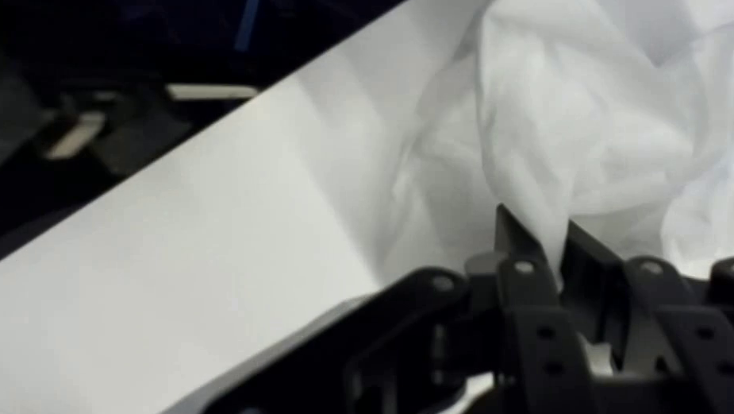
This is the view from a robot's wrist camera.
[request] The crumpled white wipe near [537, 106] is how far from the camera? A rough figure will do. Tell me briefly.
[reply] Estimated at 15 centimeters.
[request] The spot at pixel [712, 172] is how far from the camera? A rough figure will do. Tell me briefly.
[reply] Estimated at 16 centimeters.
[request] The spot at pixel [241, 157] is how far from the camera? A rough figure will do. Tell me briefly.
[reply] Estimated at 22 centimeters.
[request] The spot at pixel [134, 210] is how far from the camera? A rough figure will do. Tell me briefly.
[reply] Estimated at 23 centimeters.
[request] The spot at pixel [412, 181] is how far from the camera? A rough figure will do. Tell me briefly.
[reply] Estimated at 19 centimeters.
